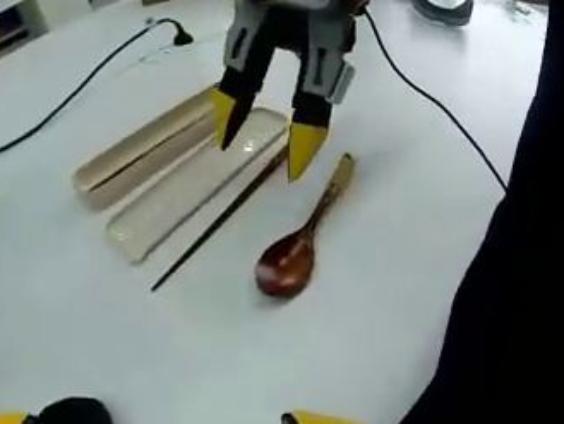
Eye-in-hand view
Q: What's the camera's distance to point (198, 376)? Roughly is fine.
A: 22 centimetres
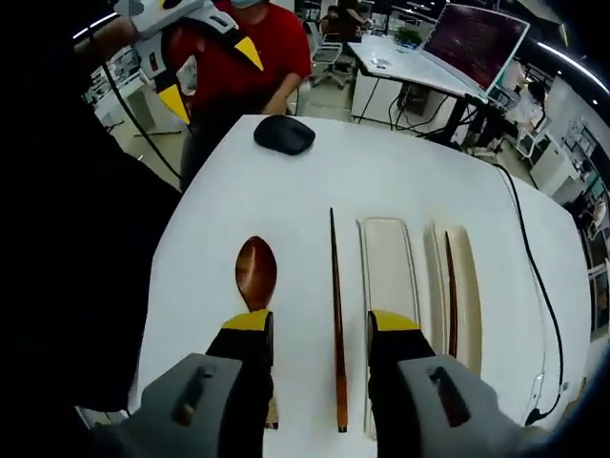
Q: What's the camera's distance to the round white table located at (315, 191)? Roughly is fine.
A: 24 centimetres
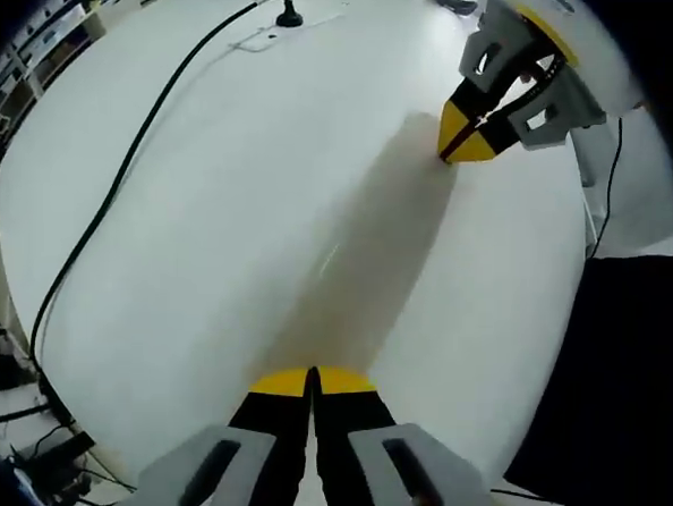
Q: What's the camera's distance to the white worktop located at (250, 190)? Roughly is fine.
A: 15 centimetres
